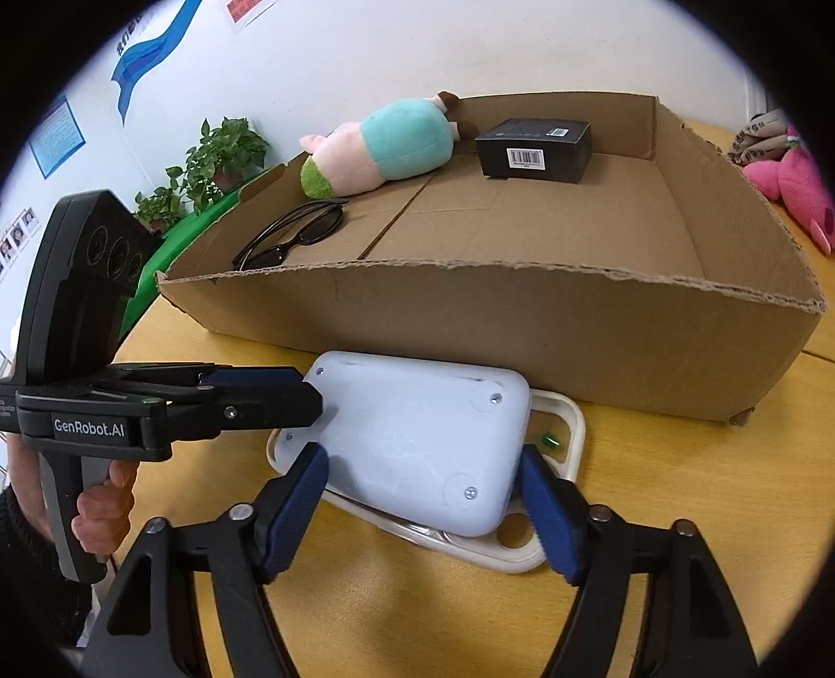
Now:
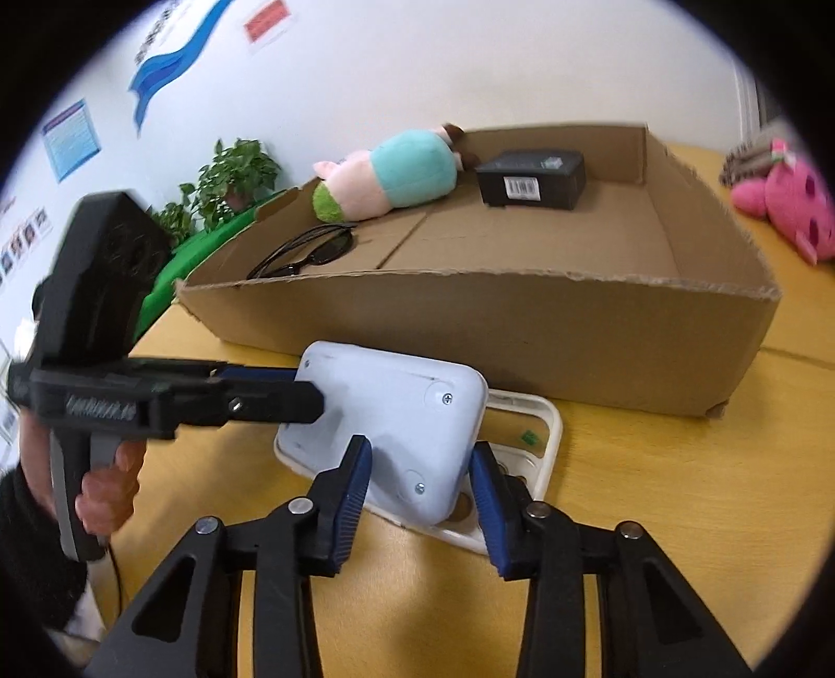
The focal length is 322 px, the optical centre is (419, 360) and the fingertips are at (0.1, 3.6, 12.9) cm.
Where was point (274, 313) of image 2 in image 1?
[256, 306]
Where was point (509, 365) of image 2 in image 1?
[523, 365]
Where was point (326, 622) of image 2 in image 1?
[313, 629]
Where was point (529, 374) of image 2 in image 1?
[546, 374]
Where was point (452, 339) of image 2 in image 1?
[459, 335]
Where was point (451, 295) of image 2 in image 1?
[458, 290]
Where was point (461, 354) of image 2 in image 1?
[470, 351]
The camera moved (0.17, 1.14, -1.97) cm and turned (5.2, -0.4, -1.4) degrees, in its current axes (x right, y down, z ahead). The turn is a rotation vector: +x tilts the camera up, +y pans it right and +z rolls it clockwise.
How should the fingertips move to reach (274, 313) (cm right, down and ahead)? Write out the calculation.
Match in image 1: (256, 306)
Lens distortion: too large to triangulate
Depth: about 18.3 cm
Right of the camera: about -9.0 cm
Down from the camera: about -2.9 cm
From the fingertips = (right, down, depth) - fingertips = (-9.0, -2.9, 18.3) - (0.1, 3.6, 12.9) = (-9.1, -6.5, 5.4) cm
Would the fingertips close on that exact spot? no
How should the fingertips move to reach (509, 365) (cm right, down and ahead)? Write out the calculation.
Match in image 1: (523, 365)
Lens distortion: small
With the camera's turn undone = (523, 365) rotated by (-5.2, 0.4, 1.4) degrees = (526, 397)
Parallax in y = 397 - 365 = 32 px
Pixels from centre = 397 - 360 = 37 px
Depth = (focal length * move down - pixels from centre * move ahead) / parallax = (322 * 1.14 - 37 * (-1.97)) / 32 = (367.08 - (-72.89)) / 32 = 439.97 / 32 = 13.7 cm
Right of the camera = (x - centre x) * depth / focal length = (509 - 419) * 13.7 / 322 = 3.8 cm
Down from the camera = (y - centre y) * depth / focal length = (365 - 360) * 13.7 / 322 = 0.2 cm
From the fingertips = (right, down, depth) - fingertips = (3.8, 0.2, 13.7) - (0.1, 3.6, 12.9) = (3.7, -3.4, 0.8) cm
Would the fingertips close on that exact spot? no
